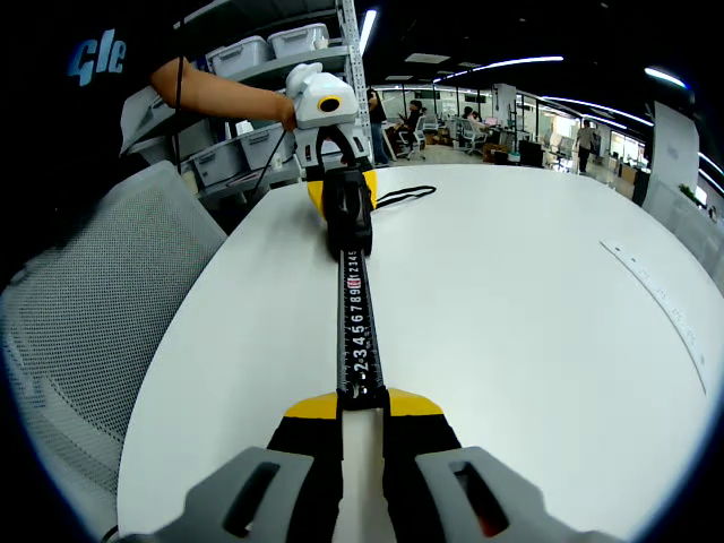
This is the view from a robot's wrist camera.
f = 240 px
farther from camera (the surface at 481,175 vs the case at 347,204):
the surface at 481,175
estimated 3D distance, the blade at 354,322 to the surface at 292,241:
0.18 metres
